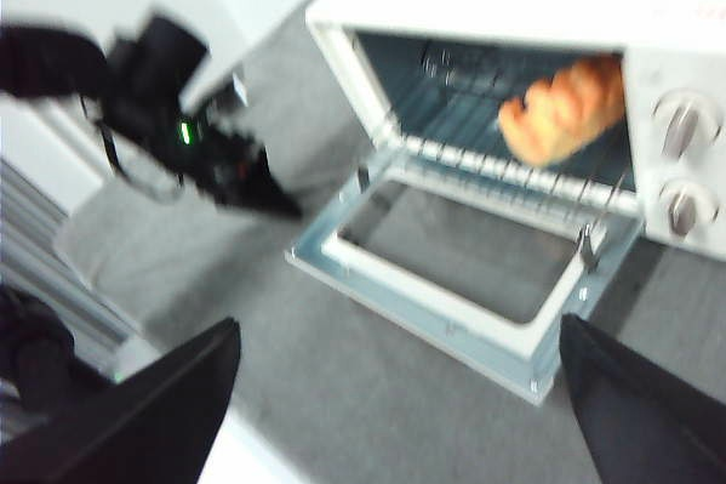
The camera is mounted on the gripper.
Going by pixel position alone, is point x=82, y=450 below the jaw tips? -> yes
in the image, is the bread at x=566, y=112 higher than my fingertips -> yes
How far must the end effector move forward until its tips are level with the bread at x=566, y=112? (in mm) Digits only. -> 293
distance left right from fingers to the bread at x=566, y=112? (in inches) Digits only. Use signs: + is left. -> -4.9
